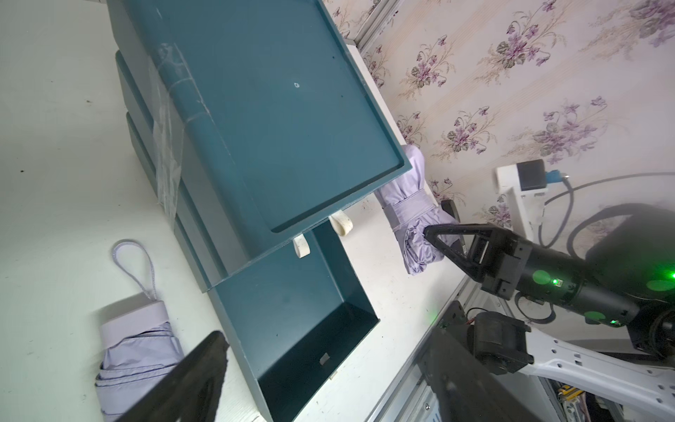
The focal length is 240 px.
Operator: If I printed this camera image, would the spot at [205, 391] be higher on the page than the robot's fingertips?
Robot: No.
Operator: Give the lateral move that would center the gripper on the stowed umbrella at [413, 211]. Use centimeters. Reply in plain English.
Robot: The lateral move that lines the hand up with the stowed umbrella at [413, 211] is 10.8 cm to the right.
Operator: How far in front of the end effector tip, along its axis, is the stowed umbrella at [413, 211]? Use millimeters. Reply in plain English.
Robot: The stowed umbrella at [413, 211] lies ahead of the gripper tips, along the gripper axis, by 218 mm.
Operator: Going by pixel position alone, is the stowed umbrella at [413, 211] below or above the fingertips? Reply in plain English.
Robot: In the picture, the stowed umbrella at [413, 211] is above the fingertips.
